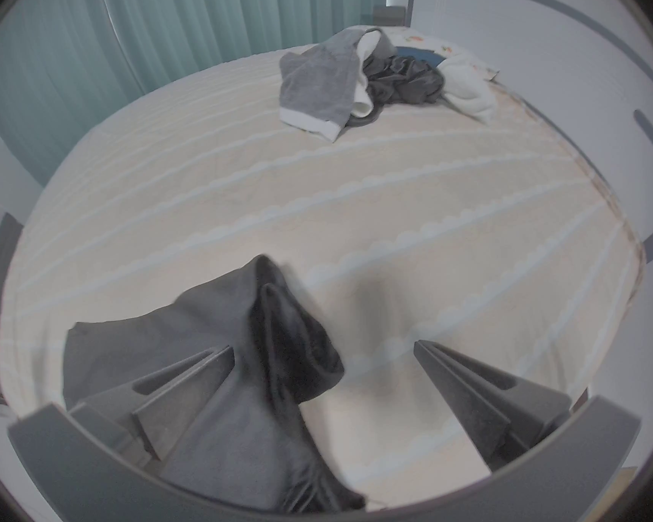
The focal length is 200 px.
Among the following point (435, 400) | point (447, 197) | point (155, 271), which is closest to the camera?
point (435, 400)

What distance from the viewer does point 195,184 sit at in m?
0.212

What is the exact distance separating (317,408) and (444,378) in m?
0.092

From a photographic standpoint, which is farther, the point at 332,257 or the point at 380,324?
the point at 332,257

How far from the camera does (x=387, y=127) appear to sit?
258 millimetres

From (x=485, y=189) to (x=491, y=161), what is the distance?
3.45 inches

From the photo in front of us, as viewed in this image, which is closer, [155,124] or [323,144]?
[323,144]

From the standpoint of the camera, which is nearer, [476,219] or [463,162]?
[476,219]

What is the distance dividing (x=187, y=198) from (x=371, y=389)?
0.274 metres

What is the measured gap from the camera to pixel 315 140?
0.790 ft

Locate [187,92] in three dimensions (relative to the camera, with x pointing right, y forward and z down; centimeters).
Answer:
(-46.0, 42.2, -55.3)

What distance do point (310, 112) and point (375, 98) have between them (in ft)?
0.425

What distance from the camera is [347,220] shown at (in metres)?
0.183

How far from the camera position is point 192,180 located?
0.708ft

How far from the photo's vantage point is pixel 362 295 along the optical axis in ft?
0.504

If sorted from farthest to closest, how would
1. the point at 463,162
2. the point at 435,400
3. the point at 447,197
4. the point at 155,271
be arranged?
1. the point at 463,162
2. the point at 447,197
3. the point at 155,271
4. the point at 435,400

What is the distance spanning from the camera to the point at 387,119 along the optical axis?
0.270m

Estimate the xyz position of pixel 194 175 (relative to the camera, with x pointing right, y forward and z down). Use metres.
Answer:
(-0.180, 0.220, -0.115)

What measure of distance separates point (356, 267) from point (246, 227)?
4.40 inches

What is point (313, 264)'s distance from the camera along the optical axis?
165 millimetres

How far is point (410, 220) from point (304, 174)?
0.126 meters

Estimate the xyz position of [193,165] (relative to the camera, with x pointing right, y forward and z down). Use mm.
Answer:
(-193, 230, -138)

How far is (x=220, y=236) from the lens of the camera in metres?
0.178
